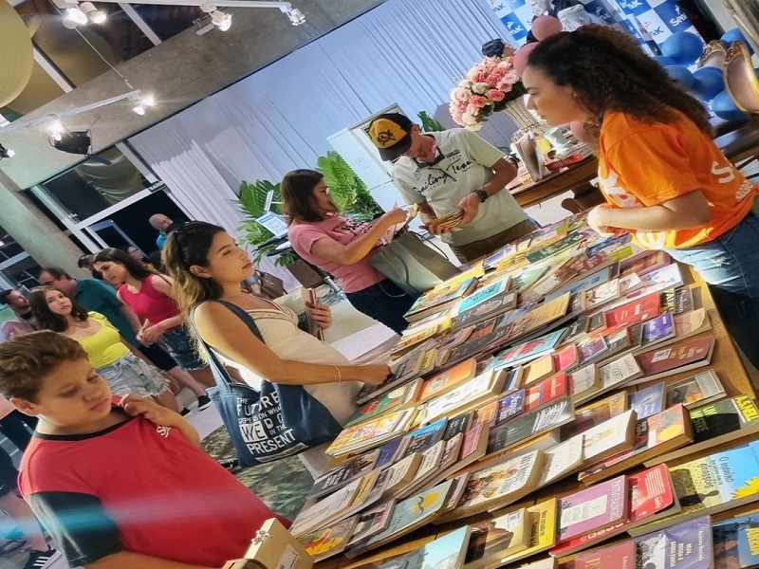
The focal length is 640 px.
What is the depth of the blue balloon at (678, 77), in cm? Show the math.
Opposite edges: (667, 65), (691, 89)
Physical size ≈ 23.3 cm
Size in pixels = √((691 - 667)² + (89 - 65)²) = 34 px
Depth = focal length × physical size / size in pixels = 640 × 23.3 / 34 = 438.6 cm
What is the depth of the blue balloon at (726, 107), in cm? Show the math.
Opposite edges: (719, 92), (743, 121)
Physical size ≈ 22.9 cm
Size in pixels = √((743 - 719)² + (121 - 92)²) = 38 px
Depth = focal length × physical size / size in pixels = 640 × 22.9 / 38 = 385.7 cm
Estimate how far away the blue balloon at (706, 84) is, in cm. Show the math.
Opposite edges: (707, 66), (707, 101)
Physical size ≈ 23.5 cm
Size in pixels = 101 - 66 = 35 px
Depth = focal length × physical size / size in pixels = 640 × 23.5 / 35 = 429.7 cm
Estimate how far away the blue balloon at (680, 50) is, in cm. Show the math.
Opposite edges: (660, 47), (703, 47)
Physical size ≈ 37.0 cm
Size in pixels = 703 - 660 = 43 px
Depth = focal length × physical size / size in pixels = 640 × 37.0 / 43 = 550.7 cm
